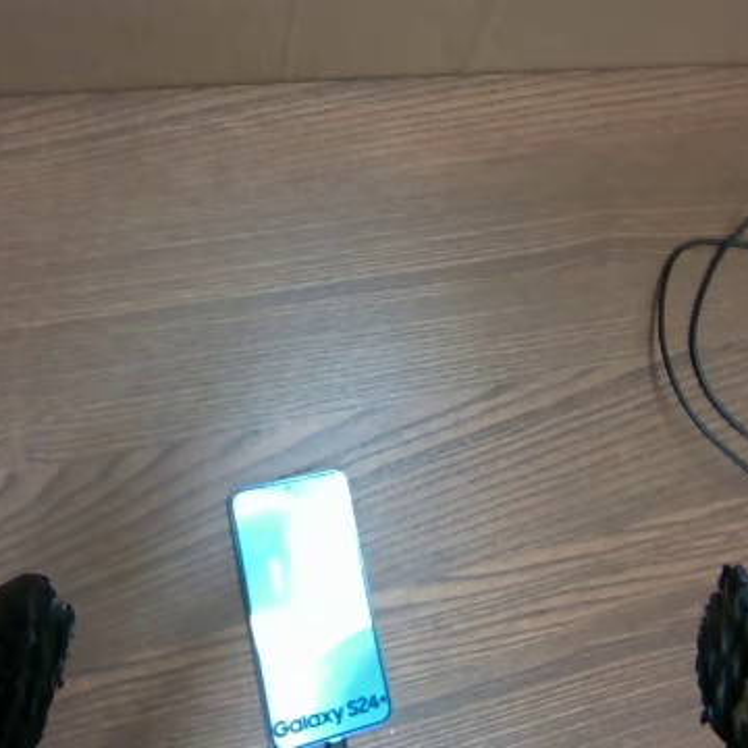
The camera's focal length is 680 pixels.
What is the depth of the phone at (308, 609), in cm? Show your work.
Real size ≈ 7.4 cm
Edge pixels: (250, 621), (368, 598)
Size in the image = √((368 − 250)² + (621 − 598)²) = 120 px
Distance from the camera = focal length × real size / size in the image = 680 × 7.4 / 120 = 41.9 cm
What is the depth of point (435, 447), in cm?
47.3
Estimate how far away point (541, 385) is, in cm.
50.4
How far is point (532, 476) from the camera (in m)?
0.486
